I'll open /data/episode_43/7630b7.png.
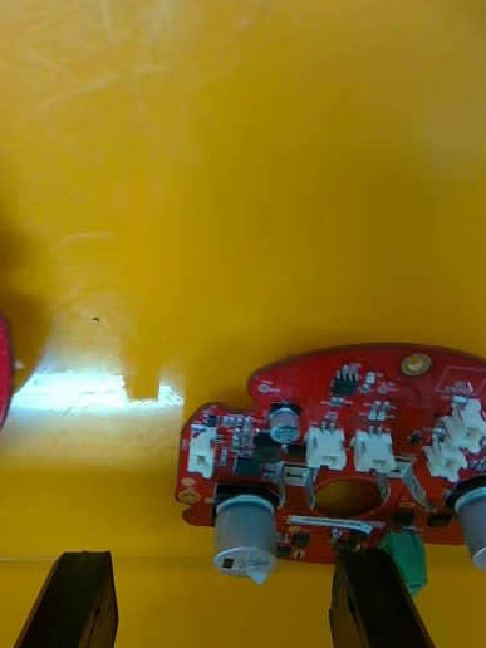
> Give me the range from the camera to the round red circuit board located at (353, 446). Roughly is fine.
12cm
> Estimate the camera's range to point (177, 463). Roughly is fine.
12cm
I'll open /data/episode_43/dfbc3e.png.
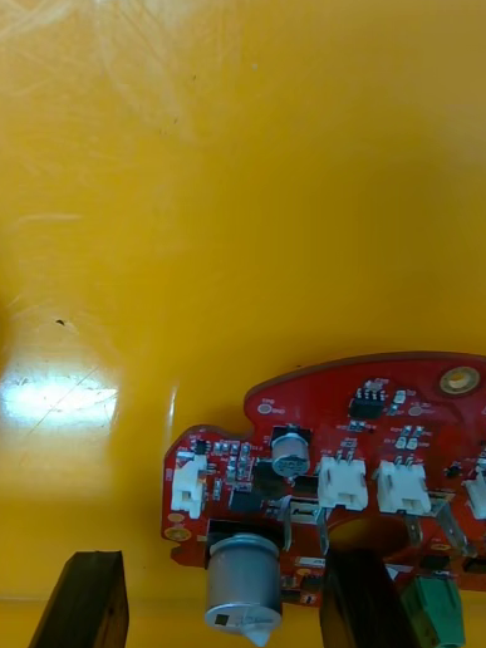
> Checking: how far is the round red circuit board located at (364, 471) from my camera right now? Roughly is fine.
9cm
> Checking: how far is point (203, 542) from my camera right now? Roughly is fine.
11cm
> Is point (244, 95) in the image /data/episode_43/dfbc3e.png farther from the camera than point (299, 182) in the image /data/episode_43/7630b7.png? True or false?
false
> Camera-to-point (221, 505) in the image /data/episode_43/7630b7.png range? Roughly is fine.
13cm
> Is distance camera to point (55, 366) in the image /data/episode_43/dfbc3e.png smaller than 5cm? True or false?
false
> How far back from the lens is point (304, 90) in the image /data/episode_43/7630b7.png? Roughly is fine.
9cm
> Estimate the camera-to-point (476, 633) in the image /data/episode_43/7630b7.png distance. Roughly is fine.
14cm
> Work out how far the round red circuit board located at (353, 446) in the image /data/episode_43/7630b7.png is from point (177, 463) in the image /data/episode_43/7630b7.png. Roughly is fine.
4cm
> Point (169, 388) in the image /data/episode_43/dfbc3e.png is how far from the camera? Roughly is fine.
10cm
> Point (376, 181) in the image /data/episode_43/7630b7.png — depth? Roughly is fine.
10cm
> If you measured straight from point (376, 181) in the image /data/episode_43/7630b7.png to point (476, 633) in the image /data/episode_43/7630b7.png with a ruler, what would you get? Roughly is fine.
13cm
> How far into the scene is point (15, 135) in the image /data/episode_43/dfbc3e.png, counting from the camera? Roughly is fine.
8cm
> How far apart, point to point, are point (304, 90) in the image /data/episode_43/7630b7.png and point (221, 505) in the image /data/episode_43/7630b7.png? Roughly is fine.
10cm
